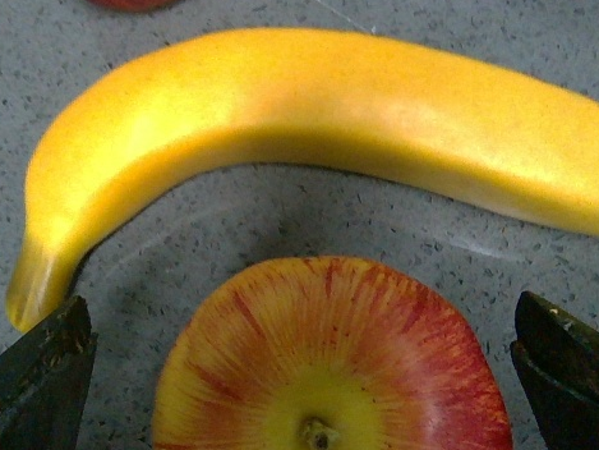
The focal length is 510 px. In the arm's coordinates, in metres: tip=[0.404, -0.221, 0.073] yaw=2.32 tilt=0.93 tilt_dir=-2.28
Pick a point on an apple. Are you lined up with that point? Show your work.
Apple: pixel (325, 375)
Spot straight below the gripper: (290, 301)
Gap right in the image ≈ 0.006 m
Gap up in the image ≈ -0.014 m
Image right, in the arm's axes = (cos(yaw), sin(yaw)) = (cos(2.32), sin(2.32)) = (-0.681, 0.732)
Image up, in the arm's axes = (-sin(yaw), cos(yaw)) = (-0.732, -0.681)
Move = gap right · image right + gap up · image up = 0.006 · (-0.681, 0.732) + (-0.014) · (-0.732, -0.681) = (0.006, 0.014) m
Goal = tip + move = (0.404, -0.221) + (0.006, 0.014) = (0.410, -0.207) m
Length of the move = √(0.006² + 0.014²) = 0.015 m
Lined up (within 0.02 m)? 0.015 < 0.02, so yes
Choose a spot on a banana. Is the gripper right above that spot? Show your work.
Banana: pixel (494, 138)
Spot straight below the gripper: (290, 301)
Gap right in the image ≈ 0.053 m
Gap up in the image ≈ 0.047 m
Image right, in the arm's axes = (cos(yaw), sin(yaw)) = (cos(2.32), sin(2.32)) = (-0.681, 0.732)
Image up, in the arm's axes = (-sin(yaw), cos(yaw)) = (-0.732, -0.681)
Move = gap right · image right + gap up · image up = 0.053 · (-0.681, 0.732) + 0.047 · (-0.732, -0.681) = (-0.070, 0.007) m
Goal = tip + move = (0.404, -0.221) + (-0.070, 0.007) = (0.334, -0.214) m
Length of the move = √((-0.070)² + 0.007²) = 0.070 m
Lined up (within 0.02 m)? 0.070 ≥ 0.02, so no
